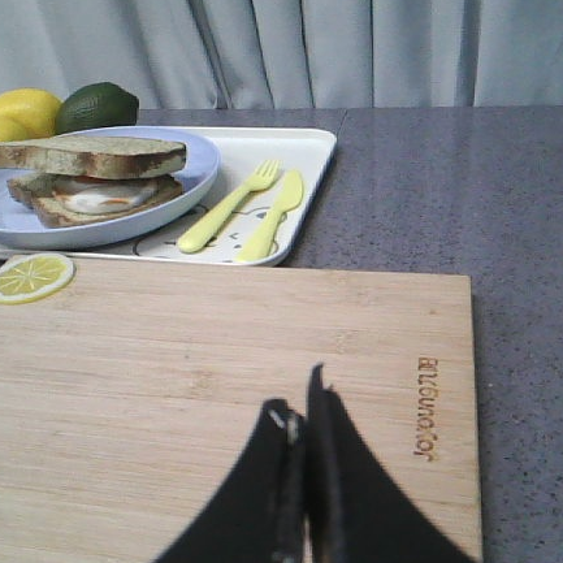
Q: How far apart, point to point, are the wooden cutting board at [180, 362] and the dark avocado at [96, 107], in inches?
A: About 14.8 in.
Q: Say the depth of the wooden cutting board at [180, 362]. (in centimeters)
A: The depth is 36.0 cm.
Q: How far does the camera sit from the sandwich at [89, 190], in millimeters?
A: About 501 mm from the camera.
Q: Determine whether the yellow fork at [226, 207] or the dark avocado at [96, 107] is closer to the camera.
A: The nearer one is the yellow fork.
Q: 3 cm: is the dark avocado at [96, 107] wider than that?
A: Yes
